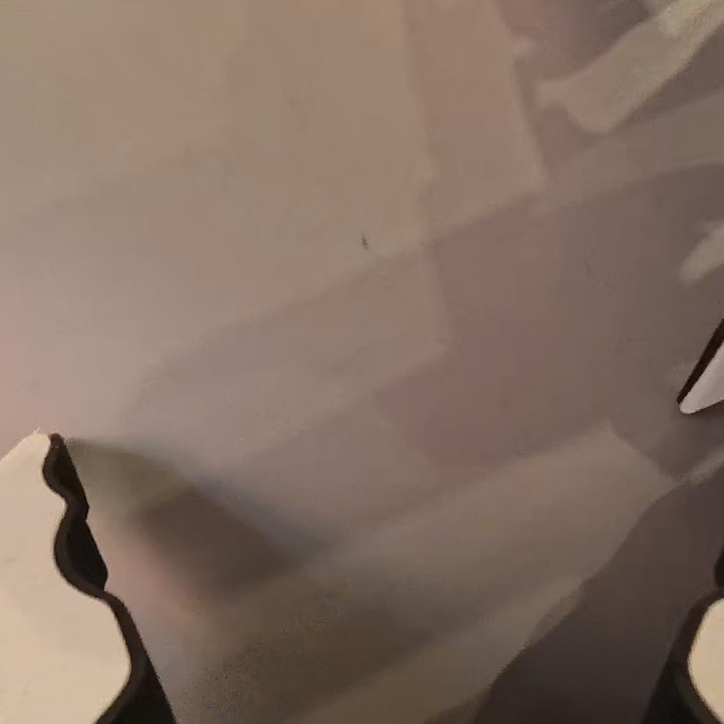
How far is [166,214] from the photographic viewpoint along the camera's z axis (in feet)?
0.479

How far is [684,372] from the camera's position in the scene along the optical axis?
130mm

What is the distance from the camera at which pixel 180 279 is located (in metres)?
0.143

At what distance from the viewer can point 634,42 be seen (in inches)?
5.66

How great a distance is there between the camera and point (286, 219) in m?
0.144

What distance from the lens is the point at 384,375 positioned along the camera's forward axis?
0.444ft

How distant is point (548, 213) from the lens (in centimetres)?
13.9
